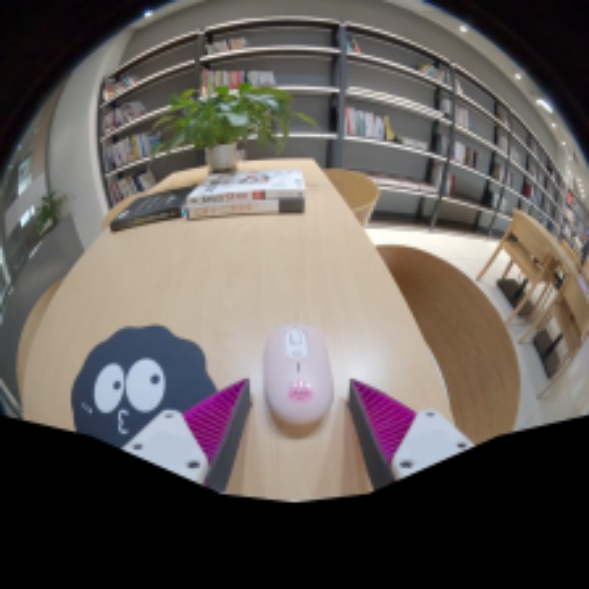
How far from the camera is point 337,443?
16.7cm

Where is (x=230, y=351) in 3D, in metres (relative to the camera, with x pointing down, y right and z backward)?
(0.062, -0.070, -0.236)

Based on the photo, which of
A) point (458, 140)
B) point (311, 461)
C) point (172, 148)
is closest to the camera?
point (311, 461)

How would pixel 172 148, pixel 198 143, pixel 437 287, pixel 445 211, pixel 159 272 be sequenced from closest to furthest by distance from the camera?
pixel 159 272 < pixel 437 287 < pixel 172 148 < pixel 198 143 < pixel 445 211

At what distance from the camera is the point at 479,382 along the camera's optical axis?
26.8 cm

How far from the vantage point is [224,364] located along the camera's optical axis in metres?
0.224

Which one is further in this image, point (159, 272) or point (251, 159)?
point (251, 159)

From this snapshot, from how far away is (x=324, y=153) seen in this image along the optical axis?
1.831m

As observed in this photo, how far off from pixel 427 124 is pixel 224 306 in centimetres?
257.9

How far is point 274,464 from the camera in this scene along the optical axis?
0.502 ft

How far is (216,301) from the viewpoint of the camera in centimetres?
29.0

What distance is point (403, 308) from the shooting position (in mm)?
284

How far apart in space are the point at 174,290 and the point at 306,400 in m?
0.246

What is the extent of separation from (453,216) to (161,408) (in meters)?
3.228

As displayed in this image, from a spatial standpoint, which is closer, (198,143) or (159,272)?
(159,272)

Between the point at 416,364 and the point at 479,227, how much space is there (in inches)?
134.82

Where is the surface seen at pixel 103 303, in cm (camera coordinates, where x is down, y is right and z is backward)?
(1.6, -31.5, -27.8)

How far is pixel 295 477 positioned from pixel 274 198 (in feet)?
1.552

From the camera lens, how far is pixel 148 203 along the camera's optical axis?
0.512 m

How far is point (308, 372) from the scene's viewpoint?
7.08 inches

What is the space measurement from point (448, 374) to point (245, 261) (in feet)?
1.418

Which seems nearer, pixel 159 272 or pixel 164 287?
pixel 164 287

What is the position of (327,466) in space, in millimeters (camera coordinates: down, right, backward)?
(146, 27, -151)
